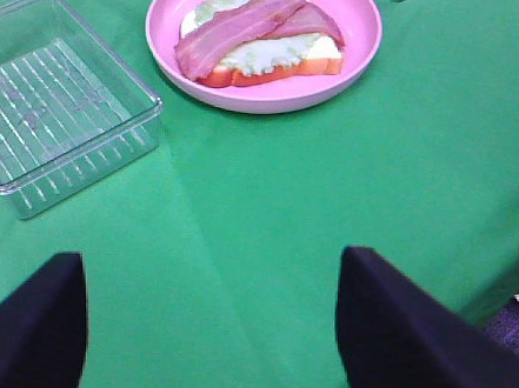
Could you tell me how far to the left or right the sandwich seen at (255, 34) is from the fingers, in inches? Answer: Estimate: 1.9 inches right.
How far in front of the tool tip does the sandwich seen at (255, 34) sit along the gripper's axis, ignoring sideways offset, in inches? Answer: About 16.0 inches, forward only.
